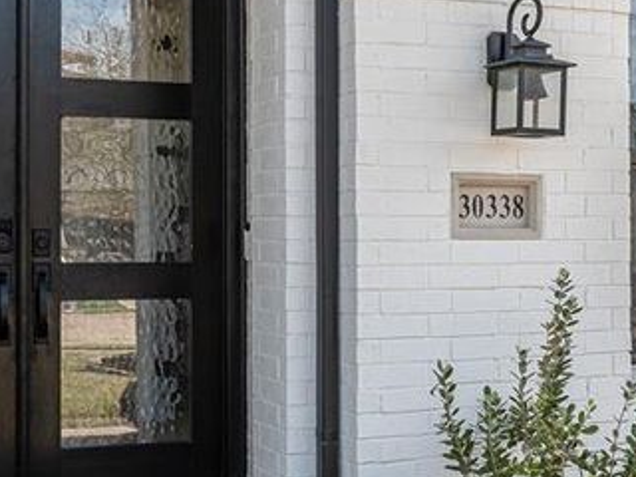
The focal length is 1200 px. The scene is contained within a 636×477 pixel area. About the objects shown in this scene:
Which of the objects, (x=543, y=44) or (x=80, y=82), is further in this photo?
(x=80, y=82)

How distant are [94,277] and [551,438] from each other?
187 centimetres

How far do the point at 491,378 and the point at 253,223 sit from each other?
96 cm

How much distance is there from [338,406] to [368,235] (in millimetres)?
541

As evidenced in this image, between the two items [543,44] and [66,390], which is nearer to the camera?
[543,44]

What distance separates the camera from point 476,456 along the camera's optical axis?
12.4 feet

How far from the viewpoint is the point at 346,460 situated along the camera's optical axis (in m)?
3.74

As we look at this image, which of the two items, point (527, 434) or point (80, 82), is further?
point (80, 82)

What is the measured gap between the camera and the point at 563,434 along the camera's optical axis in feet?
11.2

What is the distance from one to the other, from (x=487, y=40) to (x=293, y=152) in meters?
0.71

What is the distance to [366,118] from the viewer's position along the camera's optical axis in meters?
3.68

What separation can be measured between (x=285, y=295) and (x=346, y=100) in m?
0.65

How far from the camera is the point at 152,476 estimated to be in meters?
4.53

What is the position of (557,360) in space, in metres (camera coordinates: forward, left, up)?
(3.55, -0.70, -0.36)

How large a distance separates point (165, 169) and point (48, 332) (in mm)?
750

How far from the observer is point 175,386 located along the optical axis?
4.59m

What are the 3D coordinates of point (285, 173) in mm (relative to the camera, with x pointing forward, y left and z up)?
(3817, 104, 206)

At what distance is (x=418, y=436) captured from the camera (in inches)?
148

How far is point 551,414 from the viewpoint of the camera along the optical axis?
342 cm

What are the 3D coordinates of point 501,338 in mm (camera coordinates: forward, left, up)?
(3855, -587, -319)

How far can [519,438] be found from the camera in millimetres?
3522
